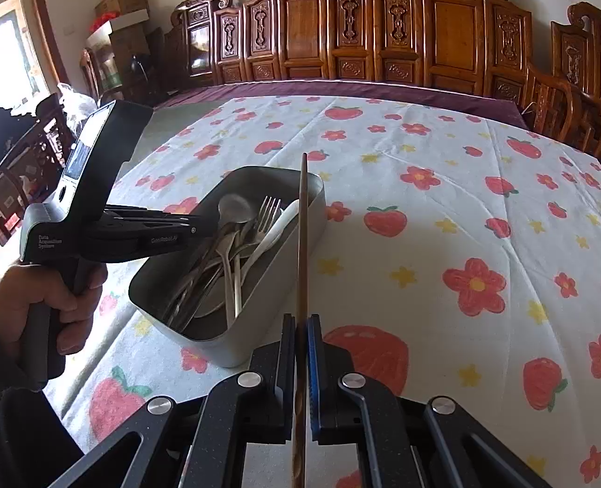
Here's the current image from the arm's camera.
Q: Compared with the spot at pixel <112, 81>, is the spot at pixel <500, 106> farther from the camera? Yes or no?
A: no
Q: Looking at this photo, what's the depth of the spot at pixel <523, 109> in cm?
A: about 80.0 centimeters
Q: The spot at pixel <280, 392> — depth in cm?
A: about 7.6 centimeters
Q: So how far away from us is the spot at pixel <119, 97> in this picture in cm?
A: about 137.9 centimeters
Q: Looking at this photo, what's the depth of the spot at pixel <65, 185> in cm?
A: about 14.2 centimeters
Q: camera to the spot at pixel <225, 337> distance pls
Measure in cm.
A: about 18.5 centimeters
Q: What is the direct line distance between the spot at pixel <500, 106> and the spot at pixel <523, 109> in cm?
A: about 13.3 centimeters
